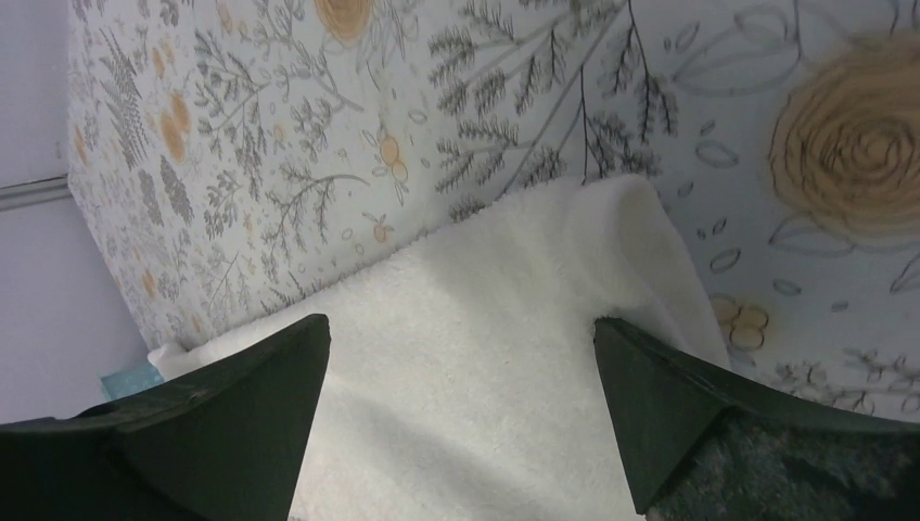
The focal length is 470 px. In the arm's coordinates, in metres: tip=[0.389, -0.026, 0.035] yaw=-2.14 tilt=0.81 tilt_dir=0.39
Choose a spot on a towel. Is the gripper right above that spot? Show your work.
Towel: pixel (461, 433)
Where the gripper would land: (508, 292)
Offset right in the picture ~ -0.023 m
Offset up in the picture ~ -0.084 m
Picture right, in the arm's axes = (cos(yaw), sin(yaw)) = (cos(-2.14), sin(-2.14)) = (-0.539, -0.842)
Picture up, in the arm's axes = (-sin(yaw), cos(yaw)) = (0.842, -0.539)
Move = offset right * picture right + offset up * picture up = -0.023 * (-0.539, -0.842) + (-0.084) * (0.842, -0.539) = (-0.058, 0.065) m
New position = tip + move = (0.389, -0.026) + (-0.058, 0.065) = (0.331, 0.039) m
Length of the move = sqrt((-0.058)**2 + 0.065**2) = 0.087 m
Lined up (within 0.02 m)? 0.087 >= 0.02, so no
